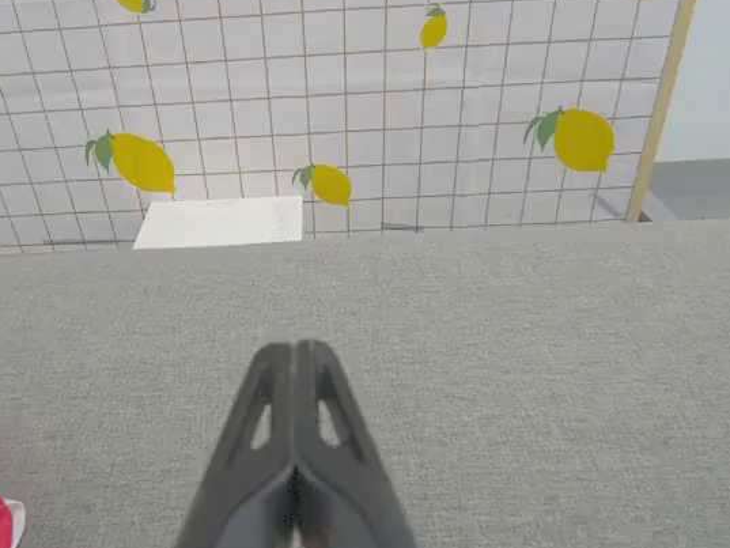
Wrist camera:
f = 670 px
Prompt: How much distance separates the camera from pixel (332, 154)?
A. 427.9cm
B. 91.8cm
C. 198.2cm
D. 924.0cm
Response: B. 91.8cm

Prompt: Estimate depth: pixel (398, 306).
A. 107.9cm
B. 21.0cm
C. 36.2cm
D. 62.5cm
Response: C. 36.2cm

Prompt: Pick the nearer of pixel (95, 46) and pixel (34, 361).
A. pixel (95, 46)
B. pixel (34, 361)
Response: B. pixel (34, 361)

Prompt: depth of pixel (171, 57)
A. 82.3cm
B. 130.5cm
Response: A. 82.3cm

